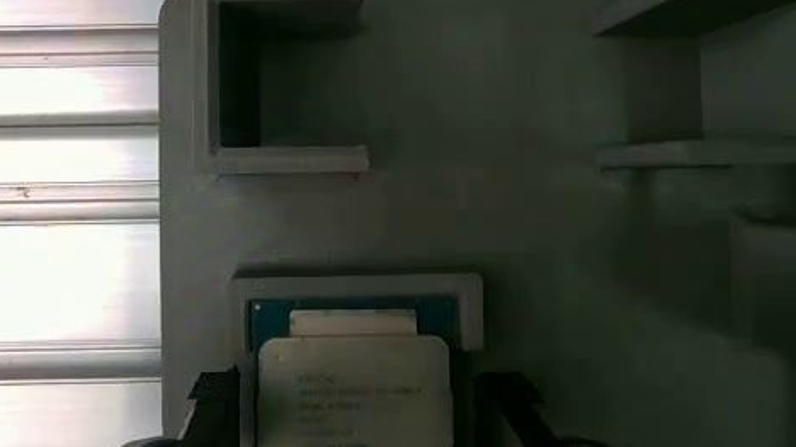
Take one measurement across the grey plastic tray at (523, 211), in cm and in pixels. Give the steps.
Actual size ≈ 14.0 cm
Opposite edges: (162, 248), (728, 248)
Size in the image = 728 - 162 = 566 px
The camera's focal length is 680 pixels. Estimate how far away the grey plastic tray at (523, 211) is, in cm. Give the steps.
Depth = focal length * actual size / size in the image = 680 * 14.0 / 566 = 16.8 cm
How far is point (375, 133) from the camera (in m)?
0.165
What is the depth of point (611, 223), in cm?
16.5
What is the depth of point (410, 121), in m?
0.165
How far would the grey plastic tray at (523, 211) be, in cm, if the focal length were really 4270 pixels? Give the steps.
Depth = focal length * actual size / size in the image = 4270 * 14.0 / 566 = 105.6 cm
